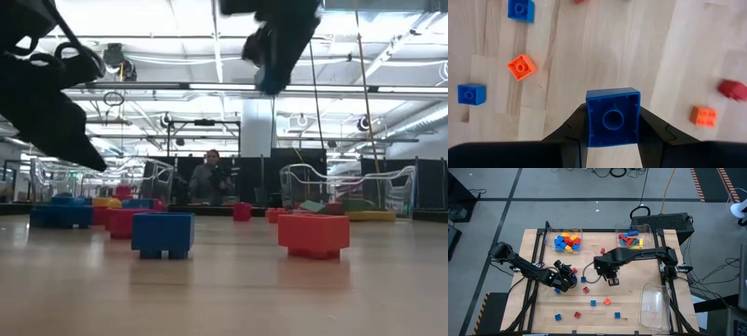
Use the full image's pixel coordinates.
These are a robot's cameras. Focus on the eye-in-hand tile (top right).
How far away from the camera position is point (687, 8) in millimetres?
248

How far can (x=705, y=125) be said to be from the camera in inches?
10.44

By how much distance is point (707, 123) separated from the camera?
0.264 metres

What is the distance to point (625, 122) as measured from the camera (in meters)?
0.093

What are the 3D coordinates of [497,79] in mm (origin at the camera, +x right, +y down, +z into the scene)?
(-180, -10, 269)

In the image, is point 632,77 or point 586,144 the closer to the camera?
point 586,144

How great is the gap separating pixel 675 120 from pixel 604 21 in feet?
0.730

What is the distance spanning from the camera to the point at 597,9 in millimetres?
248

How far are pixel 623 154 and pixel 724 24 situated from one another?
0.961 feet

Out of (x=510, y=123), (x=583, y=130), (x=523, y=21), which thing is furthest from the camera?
(x=510, y=123)

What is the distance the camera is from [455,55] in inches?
10.29

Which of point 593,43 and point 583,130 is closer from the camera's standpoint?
point 583,130

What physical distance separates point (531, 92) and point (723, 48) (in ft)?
1.141

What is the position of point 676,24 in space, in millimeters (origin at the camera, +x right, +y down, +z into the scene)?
(132, -101, 253)

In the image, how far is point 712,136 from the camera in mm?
289

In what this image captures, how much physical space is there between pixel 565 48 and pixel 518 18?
83mm

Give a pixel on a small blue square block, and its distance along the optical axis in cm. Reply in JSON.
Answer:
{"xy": [612, 116], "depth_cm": 9.3}

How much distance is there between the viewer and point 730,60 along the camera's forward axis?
0.863 ft
